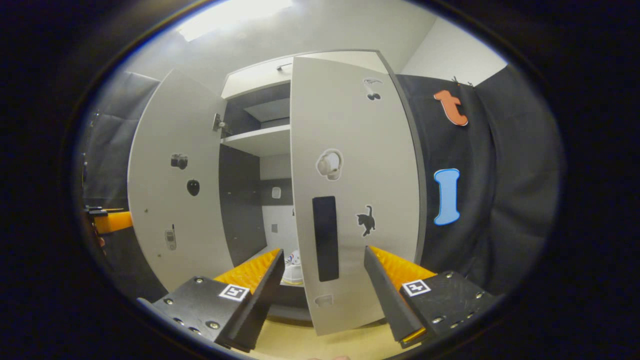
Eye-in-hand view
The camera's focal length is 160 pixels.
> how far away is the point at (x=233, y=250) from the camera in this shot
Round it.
39 cm
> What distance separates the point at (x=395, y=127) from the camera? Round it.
28 cm
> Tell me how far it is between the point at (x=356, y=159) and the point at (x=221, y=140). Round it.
38 cm
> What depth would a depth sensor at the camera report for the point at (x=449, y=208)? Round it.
58 cm
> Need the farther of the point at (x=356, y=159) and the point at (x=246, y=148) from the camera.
the point at (x=246, y=148)
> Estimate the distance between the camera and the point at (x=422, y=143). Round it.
62 cm
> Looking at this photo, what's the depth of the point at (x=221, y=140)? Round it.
38 cm
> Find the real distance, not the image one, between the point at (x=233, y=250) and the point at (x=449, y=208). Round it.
91 cm
